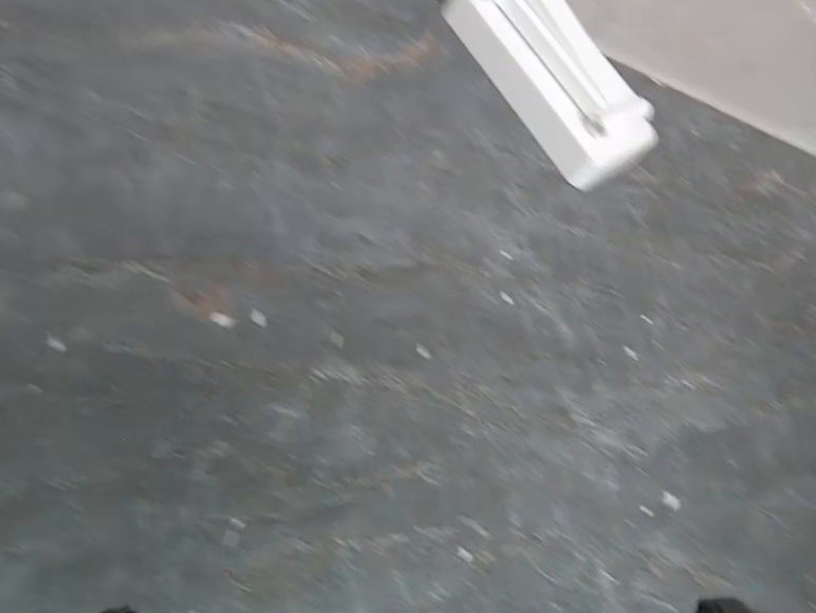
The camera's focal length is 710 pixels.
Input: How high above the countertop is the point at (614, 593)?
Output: 0.000 m
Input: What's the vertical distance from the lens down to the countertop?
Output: 0.253 m
